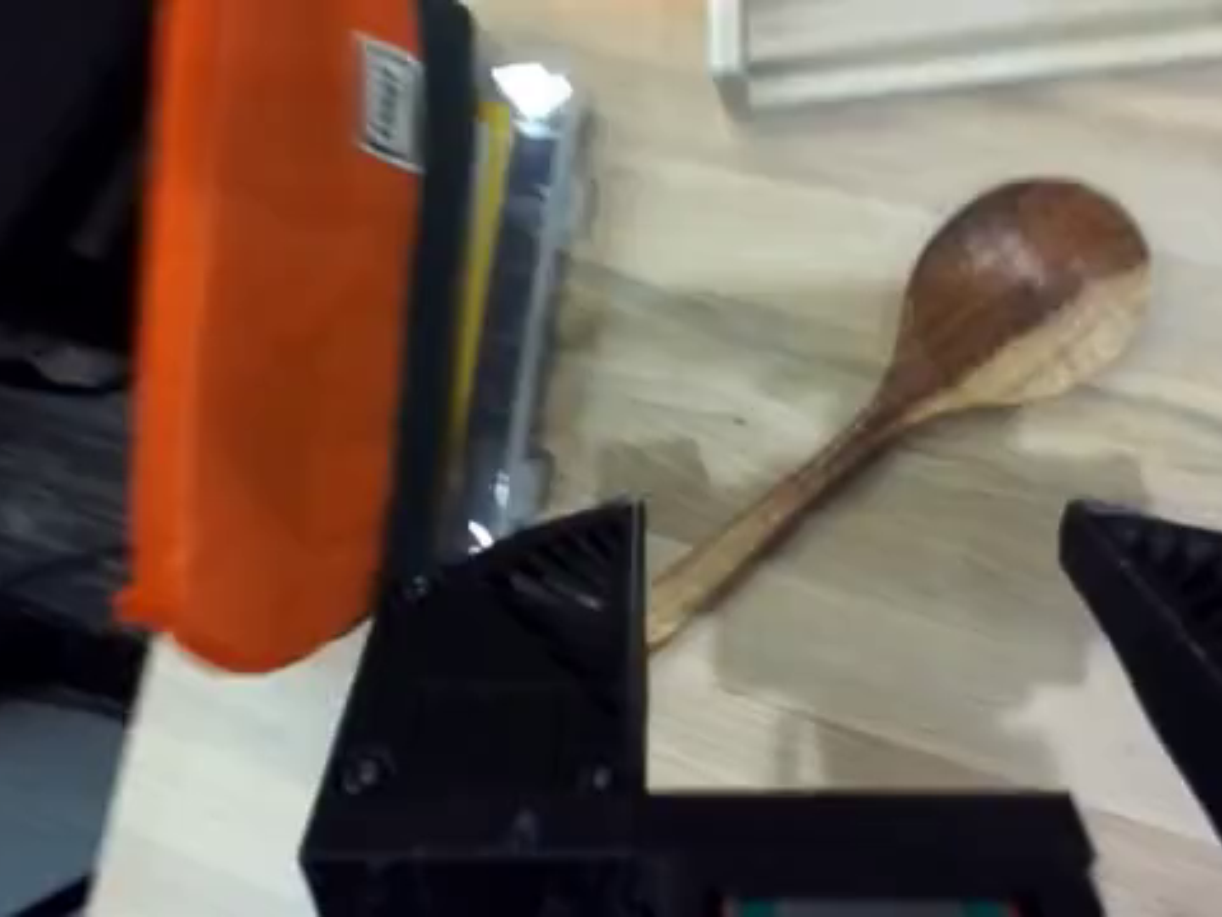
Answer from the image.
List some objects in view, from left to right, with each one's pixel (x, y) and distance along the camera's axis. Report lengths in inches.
- orange pencil case: [283, 212], 9.7 in
- clear plastic case: [530, 179], 12.6 in
- wooden spoon: [1029, 291], 12.1 in

